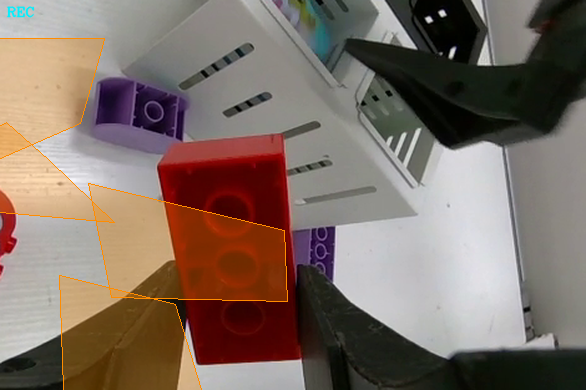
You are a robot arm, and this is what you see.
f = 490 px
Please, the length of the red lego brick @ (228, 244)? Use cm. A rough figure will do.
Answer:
7 centimeters
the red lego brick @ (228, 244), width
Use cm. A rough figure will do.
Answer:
3 centimeters
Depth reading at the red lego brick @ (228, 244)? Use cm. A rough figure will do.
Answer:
13 centimeters
